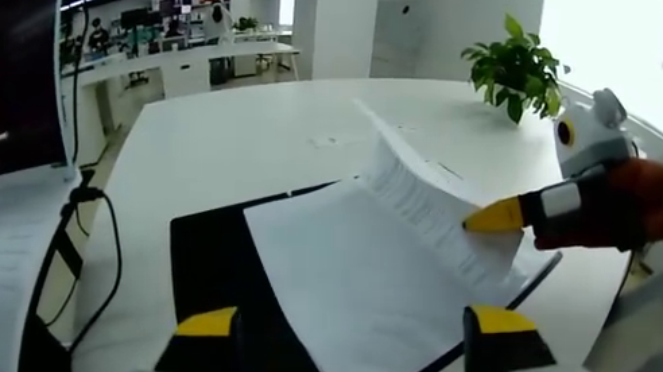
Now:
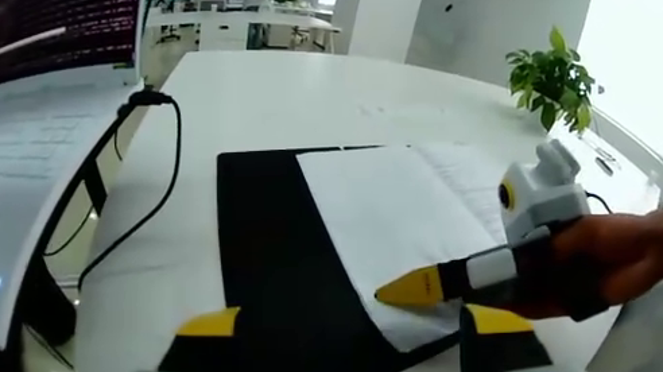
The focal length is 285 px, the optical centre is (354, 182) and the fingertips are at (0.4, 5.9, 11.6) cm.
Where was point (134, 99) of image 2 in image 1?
[73, 196]
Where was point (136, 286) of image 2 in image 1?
[113, 359]
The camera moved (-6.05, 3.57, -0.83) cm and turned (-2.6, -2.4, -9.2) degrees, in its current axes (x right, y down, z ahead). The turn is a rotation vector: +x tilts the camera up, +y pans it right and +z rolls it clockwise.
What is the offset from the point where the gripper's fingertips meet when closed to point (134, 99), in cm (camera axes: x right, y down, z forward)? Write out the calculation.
In image 1: (73, 196)
Lens distortion: too large to triangulate
Estimated depth ≈ 17.9 cm
Right of the camera ≈ -18.5 cm
Down from the camera ≈ -7.0 cm
From the fingertips = (right, down, depth) − fingertips = (-18.5, -7.0, 17.9) − (0.4, 5.9, 11.6) = (-18.9, -12.9, 6.3) cm
Would the fingertips close on that exact spot? no
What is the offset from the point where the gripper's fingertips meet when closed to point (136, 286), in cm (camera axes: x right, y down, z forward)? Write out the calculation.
In image 1: (113, 359)
Lens distortion: too large to triangulate
Estimated depth ≈ 18.2 cm
Right of the camera ≈ -19.0 cm
Down from the camera ≈ 9.1 cm
From the fingertips = (right, down, depth) − fingertips = (-19.0, 9.1, 18.2) − (0.4, 5.9, 11.6) = (-19.4, 3.2, 6.6) cm
Would the fingertips close on that exact spot? no
